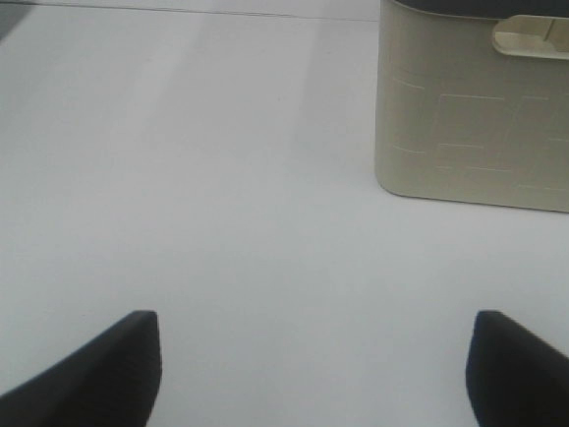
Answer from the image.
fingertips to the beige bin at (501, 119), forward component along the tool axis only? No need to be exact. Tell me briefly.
10 inches along the approach axis.
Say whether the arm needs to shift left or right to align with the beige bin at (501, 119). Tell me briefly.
Easy: right.
